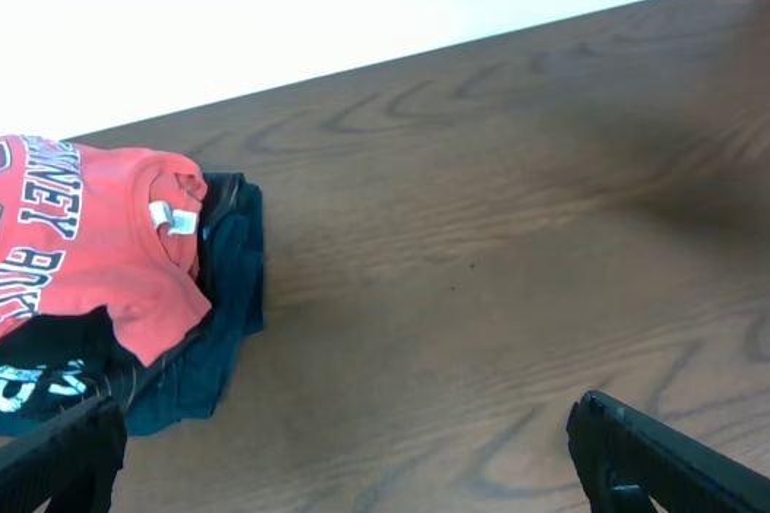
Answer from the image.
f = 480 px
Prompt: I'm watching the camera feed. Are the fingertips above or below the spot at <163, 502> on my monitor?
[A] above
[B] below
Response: A

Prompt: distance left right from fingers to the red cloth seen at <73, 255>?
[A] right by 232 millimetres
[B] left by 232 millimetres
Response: B

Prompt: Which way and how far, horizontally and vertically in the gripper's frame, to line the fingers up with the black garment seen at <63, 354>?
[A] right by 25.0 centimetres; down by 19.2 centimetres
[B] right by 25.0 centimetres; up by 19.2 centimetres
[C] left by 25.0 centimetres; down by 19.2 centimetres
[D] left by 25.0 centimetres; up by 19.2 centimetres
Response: C

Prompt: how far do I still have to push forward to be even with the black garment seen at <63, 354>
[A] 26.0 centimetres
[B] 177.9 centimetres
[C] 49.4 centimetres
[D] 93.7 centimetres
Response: A

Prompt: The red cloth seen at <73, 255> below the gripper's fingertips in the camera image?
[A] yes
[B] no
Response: B

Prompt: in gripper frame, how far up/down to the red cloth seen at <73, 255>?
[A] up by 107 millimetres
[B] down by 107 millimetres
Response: B

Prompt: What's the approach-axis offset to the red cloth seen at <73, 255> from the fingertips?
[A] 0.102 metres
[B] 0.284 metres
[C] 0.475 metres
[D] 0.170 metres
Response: B

